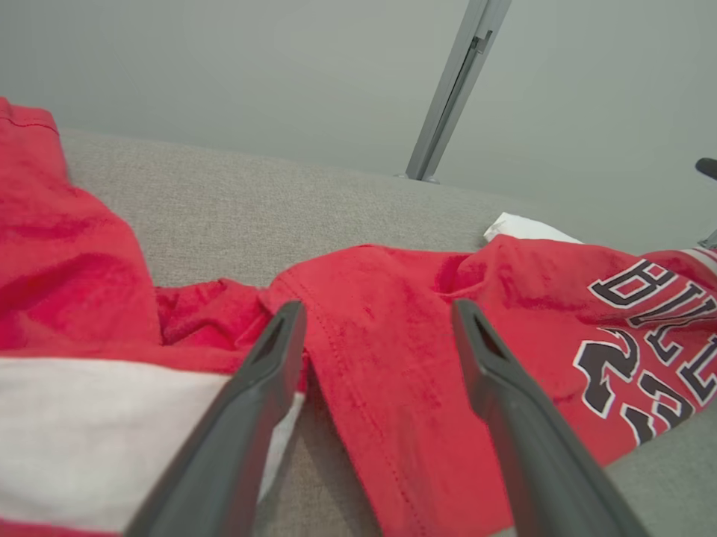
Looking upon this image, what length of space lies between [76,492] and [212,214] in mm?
196

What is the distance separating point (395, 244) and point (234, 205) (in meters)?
0.116

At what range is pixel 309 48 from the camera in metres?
0.511

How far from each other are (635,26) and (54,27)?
2.782ft

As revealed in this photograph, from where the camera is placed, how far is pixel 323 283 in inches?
5.91

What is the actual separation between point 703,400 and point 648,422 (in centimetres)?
7.8

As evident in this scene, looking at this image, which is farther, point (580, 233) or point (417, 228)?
point (580, 233)

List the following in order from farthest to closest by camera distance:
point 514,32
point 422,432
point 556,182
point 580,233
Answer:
point 556,182 > point 514,32 > point 580,233 > point 422,432

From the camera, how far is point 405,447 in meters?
0.125

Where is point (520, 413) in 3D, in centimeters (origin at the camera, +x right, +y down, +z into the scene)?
(2.9, 2.6, 6.6)

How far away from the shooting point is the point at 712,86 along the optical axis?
2.130 feet

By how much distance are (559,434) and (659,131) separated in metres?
0.934

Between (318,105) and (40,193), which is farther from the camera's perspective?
(318,105)

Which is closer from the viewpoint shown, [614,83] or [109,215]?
[109,215]

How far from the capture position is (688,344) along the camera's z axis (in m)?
0.238

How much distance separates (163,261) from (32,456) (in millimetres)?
143

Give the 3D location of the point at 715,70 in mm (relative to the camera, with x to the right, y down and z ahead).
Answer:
(685, -382, 627)

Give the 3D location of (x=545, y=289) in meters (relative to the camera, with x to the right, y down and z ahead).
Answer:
(0.110, 0.012, 0.213)

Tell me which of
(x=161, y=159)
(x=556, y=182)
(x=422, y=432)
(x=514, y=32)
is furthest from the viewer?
(x=556, y=182)

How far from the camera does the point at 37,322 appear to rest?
11.2cm

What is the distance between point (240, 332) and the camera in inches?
5.56

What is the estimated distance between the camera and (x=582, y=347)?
7.77 inches

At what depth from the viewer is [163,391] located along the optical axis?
8.9cm
